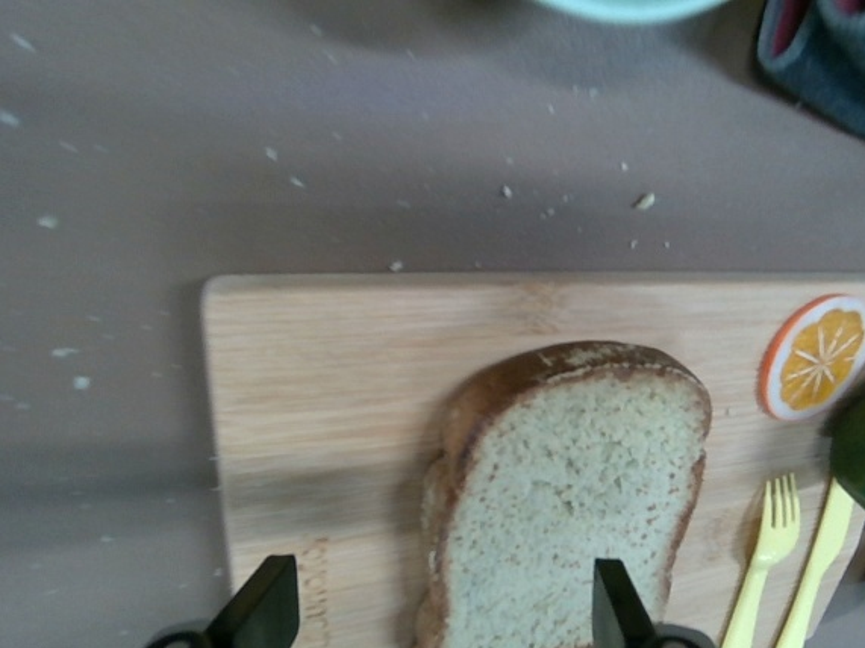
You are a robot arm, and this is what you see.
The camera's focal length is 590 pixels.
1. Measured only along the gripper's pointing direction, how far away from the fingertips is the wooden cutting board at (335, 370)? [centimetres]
Around 1.7 cm
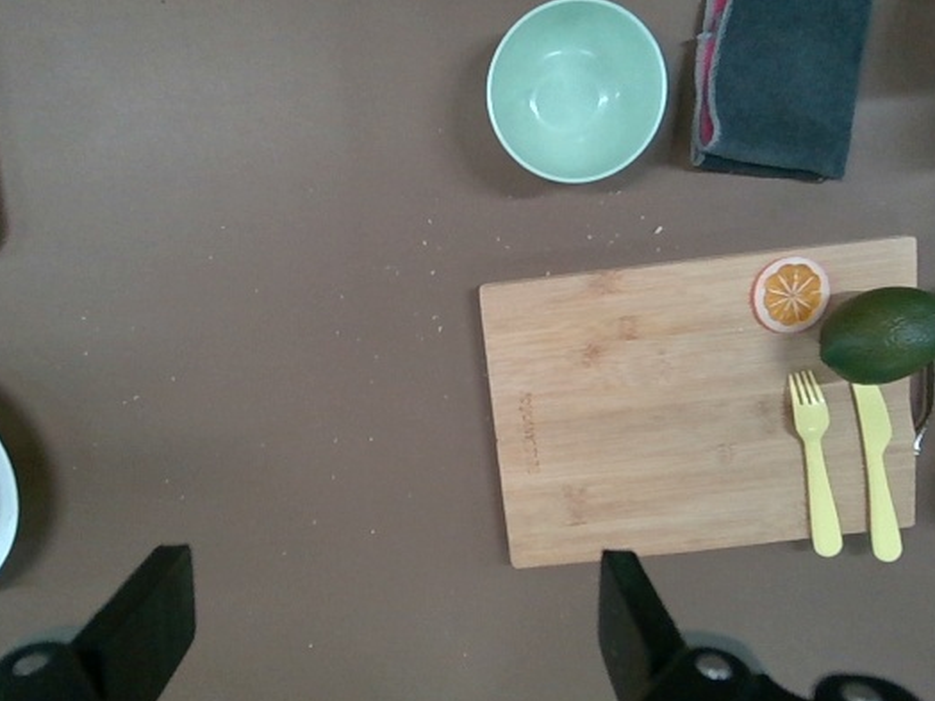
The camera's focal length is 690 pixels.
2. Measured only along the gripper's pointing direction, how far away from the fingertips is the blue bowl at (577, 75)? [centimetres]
Around 35.4 cm
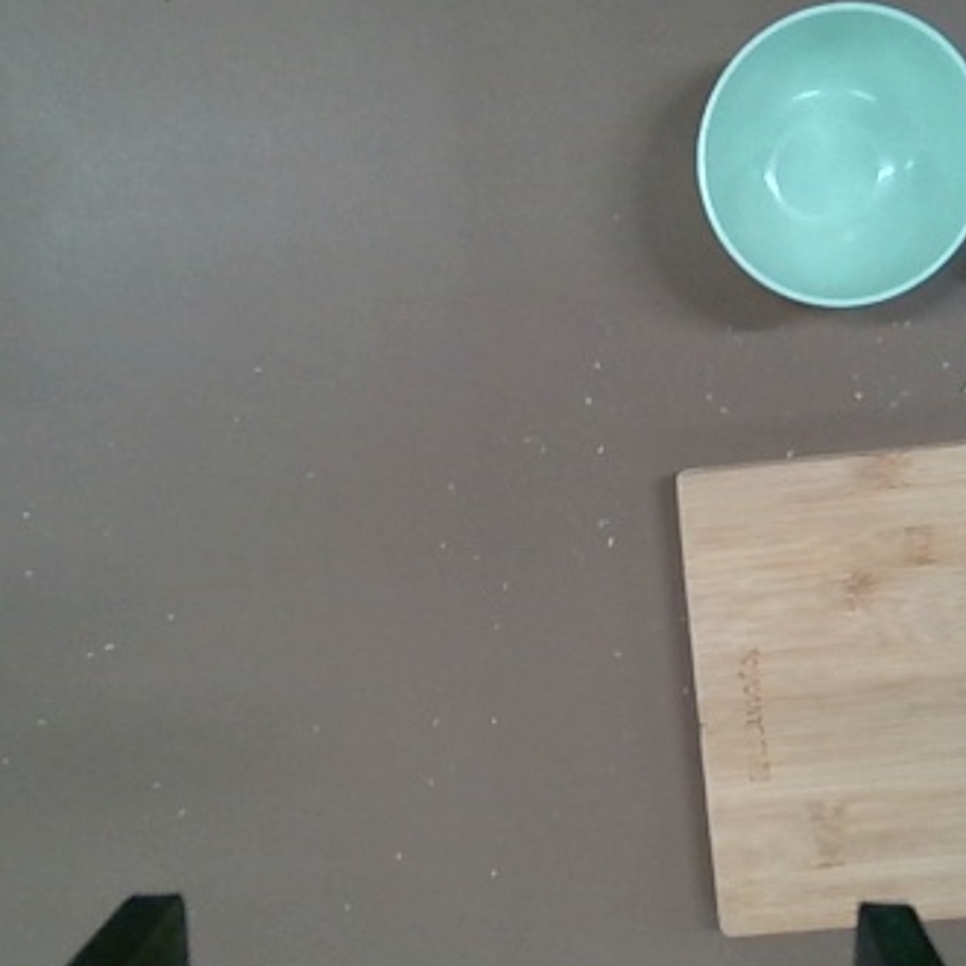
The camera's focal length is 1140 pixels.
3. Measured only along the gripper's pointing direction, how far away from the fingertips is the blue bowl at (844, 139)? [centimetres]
Around 35.6 cm
